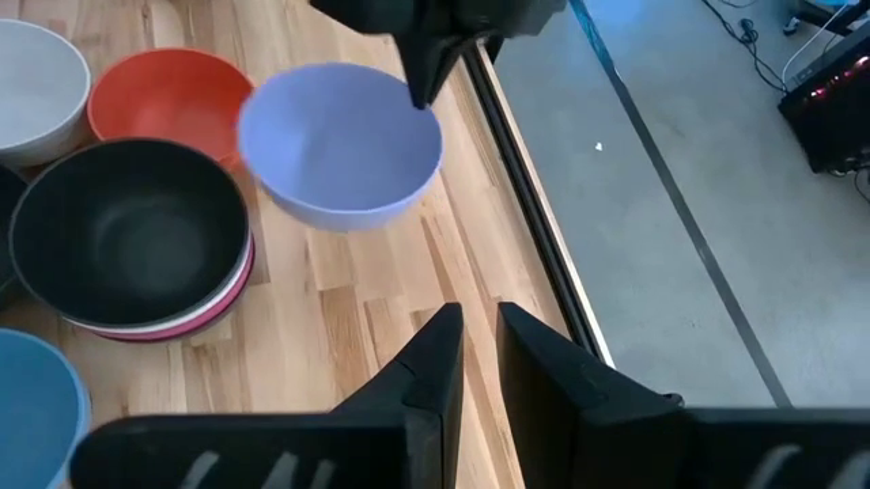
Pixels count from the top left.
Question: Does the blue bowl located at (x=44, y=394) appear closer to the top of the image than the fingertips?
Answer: No.

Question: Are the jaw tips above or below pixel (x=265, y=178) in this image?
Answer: In the image, the jaw tips are below pixel (x=265, y=178).

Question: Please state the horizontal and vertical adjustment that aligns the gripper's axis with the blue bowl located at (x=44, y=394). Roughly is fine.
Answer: Go 33 cm left and 18 cm down.

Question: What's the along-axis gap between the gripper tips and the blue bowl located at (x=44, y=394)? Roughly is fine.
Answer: 19 cm in the pointing direction.

